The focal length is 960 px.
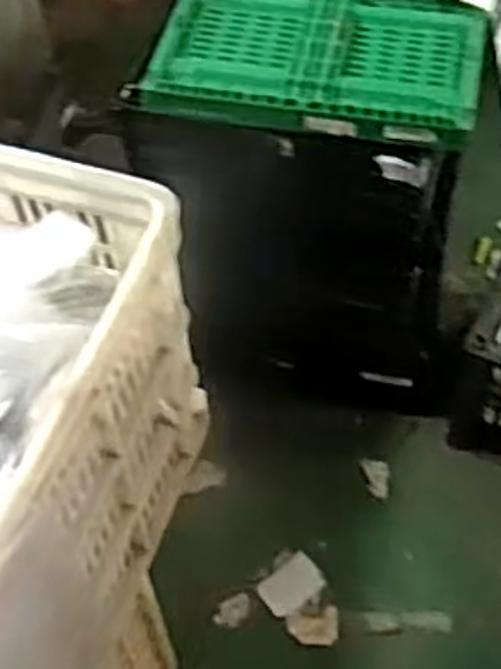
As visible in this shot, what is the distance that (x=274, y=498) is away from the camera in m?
1.55

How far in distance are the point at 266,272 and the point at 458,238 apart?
0.52 metres

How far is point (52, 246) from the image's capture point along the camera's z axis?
708 millimetres

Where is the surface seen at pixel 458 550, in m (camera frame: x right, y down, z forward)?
(0.320, 0.330, 1.481)

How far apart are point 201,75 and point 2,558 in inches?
30.74

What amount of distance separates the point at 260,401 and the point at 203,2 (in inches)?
24.43

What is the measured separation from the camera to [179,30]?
4.017ft

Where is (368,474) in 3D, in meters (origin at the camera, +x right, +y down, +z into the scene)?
(0.191, 0.225, 1.563)

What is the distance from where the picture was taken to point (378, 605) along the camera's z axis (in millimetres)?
1483

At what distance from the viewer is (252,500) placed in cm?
154.6

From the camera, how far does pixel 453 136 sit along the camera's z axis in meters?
1.13

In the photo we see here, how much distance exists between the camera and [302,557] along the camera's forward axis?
145.5 centimetres

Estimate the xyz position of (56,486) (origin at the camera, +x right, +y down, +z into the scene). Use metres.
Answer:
(-0.121, 0.094, 0.611)

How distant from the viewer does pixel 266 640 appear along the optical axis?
1432 millimetres

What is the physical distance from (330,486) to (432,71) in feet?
2.27

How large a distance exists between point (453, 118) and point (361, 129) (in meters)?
0.11

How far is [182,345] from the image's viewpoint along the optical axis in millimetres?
792
